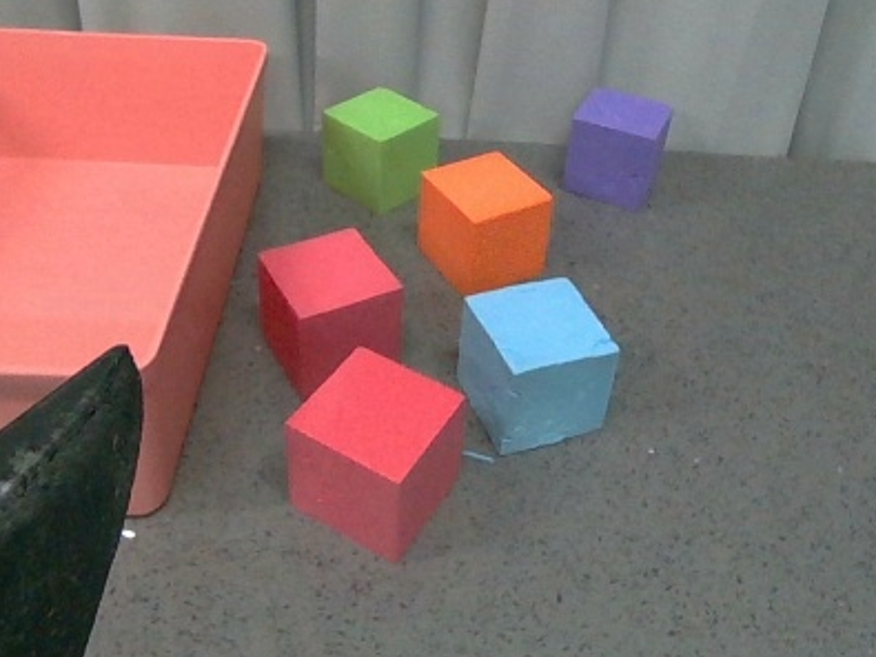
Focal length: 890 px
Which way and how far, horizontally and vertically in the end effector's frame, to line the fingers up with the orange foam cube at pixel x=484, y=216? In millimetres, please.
Right 28 millimetres, down 196 millimetres

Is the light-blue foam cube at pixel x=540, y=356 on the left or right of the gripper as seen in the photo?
Right

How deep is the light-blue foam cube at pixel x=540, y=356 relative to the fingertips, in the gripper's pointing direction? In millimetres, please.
259 millimetres

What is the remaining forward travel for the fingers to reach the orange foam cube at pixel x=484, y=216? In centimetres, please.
38.1 centimetres

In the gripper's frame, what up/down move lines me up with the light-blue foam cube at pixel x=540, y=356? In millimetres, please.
Down 205 millimetres

